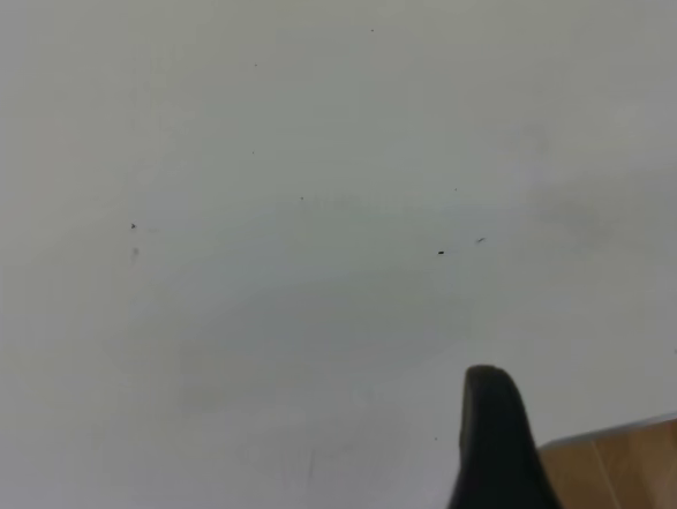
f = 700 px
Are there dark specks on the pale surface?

Yes, a few small ones.

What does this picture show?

A pale, mostly bare surface with small dark marks, a dark gripper finger at the bottom, and a bit of brown wood-like surface in the lower right corner.

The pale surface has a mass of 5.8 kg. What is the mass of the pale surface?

The pale surface has a mass of 5.8 kg.

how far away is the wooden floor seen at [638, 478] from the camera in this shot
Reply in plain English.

Maybe 43.0 cm.

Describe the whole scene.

A plain whitish-grey surface with scattered dark specks and faint smudges fills most of the view. A dark, blurry gripper finger pokes in from the bottom edge. Beyond the edge of the pale surface, a brown wood-like area shows in the lower right corner.

